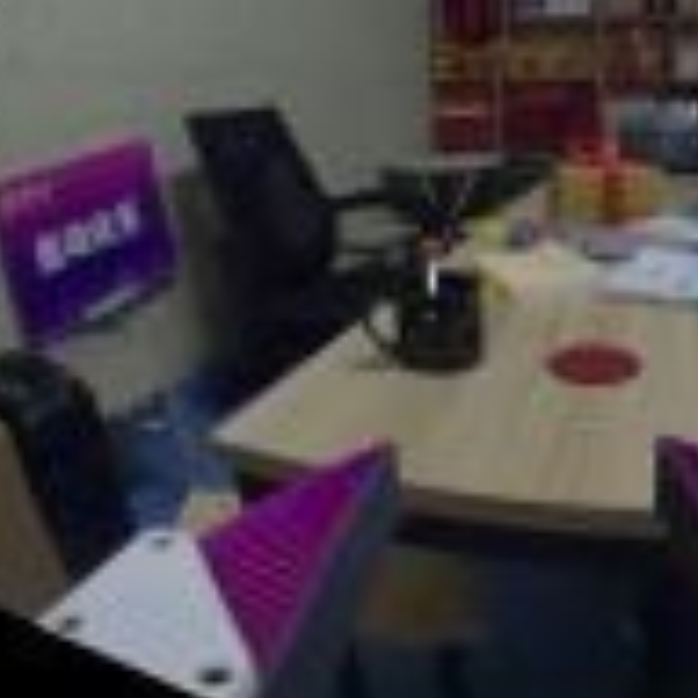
the spot at (32, 3) ↔ the dark mug-like vessel seen at (432, 316) distance: 138.9 centimetres.
depth of the red coaster seen at (599, 359): 58.6 centimetres.
the dark mug-like vessel seen at (432, 316) distance to camera: 59.1 centimetres.
d(the red coaster seen at (599, 359), the purple sign seen at (83, 243)): 142.2 centimetres.
additional distance the purple sign seen at (83, 243) beyond the round wooden table seen at (592, 432): 112.9 centimetres.
farther target (the gift box seen at (599, 207), the spot at (61, 323)): The spot at (61, 323).
farther from viewpoint the spot at (694, 330) vs the spot at (578, 527): The spot at (694, 330).
